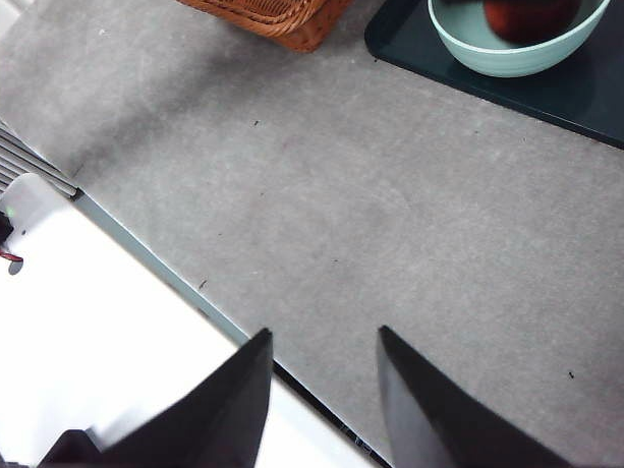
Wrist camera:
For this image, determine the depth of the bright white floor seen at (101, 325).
Its depth is about 40.7 centimeters.
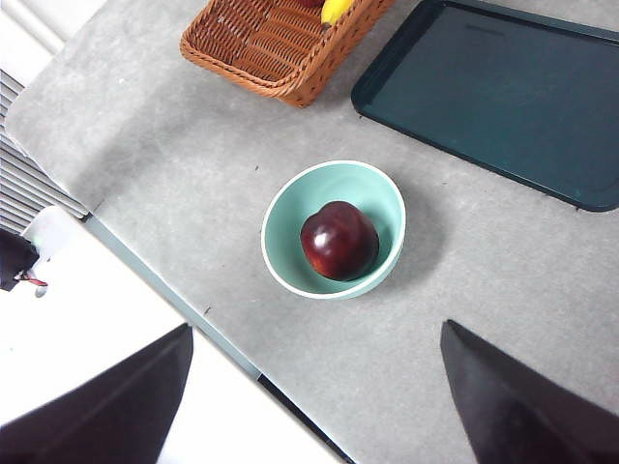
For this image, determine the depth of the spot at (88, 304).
Its depth is about 46.8 centimeters.
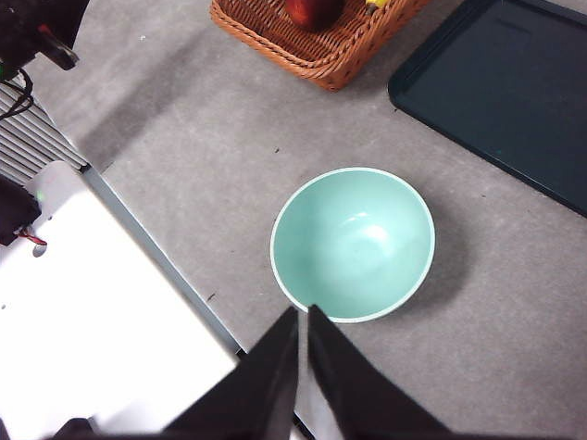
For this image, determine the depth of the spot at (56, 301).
Its depth is about 43.2 centimeters.
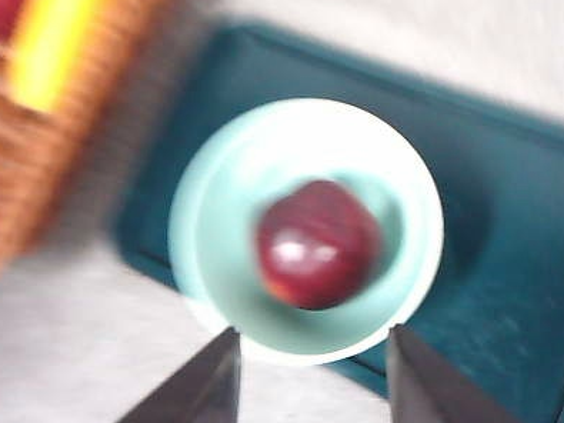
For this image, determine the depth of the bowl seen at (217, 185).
Its depth is about 31.9 centimeters.
